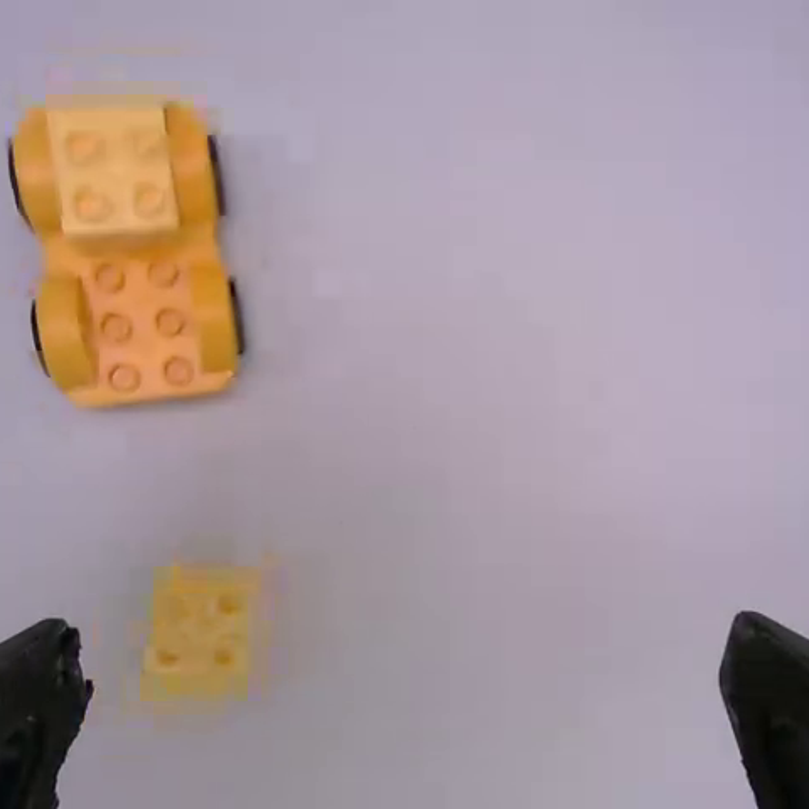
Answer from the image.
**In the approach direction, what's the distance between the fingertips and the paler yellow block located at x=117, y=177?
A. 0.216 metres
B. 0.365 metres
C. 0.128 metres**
C. 0.128 metres

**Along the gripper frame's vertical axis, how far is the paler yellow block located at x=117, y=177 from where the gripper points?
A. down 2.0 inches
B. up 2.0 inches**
B. up 2.0 inches

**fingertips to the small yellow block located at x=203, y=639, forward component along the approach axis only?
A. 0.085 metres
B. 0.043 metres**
A. 0.085 metres

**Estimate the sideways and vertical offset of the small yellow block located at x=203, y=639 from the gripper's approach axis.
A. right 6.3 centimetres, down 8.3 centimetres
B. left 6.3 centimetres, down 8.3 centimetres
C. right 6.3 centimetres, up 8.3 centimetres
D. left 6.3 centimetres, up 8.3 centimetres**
B. left 6.3 centimetres, down 8.3 centimetres

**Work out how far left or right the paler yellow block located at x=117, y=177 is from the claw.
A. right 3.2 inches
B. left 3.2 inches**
B. left 3.2 inches

